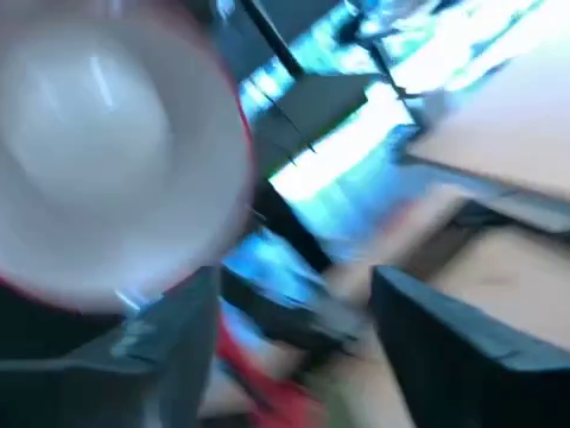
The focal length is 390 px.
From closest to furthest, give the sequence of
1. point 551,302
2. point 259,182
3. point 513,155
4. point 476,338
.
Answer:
point 476,338
point 551,302
point 513,155
point 259,182

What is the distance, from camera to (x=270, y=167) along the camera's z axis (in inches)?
34.23

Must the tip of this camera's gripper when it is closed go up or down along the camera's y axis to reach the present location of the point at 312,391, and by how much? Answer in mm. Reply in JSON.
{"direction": "down", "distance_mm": 270}

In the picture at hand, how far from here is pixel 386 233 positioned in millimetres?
803

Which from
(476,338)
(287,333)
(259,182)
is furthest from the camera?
(259,182)

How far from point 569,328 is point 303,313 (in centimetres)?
34.7

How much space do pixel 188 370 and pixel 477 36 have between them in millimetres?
3465

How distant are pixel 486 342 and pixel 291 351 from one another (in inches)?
26.44

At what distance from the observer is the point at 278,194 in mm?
922

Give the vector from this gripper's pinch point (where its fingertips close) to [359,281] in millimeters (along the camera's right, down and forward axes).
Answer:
(136, 109, 633)

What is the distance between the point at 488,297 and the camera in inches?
22.66

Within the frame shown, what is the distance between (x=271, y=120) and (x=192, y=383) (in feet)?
3.257

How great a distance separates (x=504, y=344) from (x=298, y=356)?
2.152 ft

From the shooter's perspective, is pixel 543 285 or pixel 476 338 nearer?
pixel 476 338

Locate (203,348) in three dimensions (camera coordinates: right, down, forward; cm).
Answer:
(-1.9, 3.1, 8.6)

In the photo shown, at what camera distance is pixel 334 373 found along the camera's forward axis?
63.0cm

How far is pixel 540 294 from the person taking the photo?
53.4 cm

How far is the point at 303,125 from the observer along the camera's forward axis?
888mm

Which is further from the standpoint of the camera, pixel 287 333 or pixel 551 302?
pixel 287 333

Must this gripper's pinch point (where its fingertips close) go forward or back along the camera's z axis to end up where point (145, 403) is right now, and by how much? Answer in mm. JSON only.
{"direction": "back", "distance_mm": 54}

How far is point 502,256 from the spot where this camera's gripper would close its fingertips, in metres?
0.602

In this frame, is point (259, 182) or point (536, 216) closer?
point (536, 216)

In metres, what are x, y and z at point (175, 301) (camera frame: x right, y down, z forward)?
(-0.023, 0.019, 0.080)

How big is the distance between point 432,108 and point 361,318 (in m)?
2.083

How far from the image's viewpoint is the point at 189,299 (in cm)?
8.1

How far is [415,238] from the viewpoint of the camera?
0.741 m

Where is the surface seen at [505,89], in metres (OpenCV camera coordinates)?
(0.508, -0.287, 0.917)
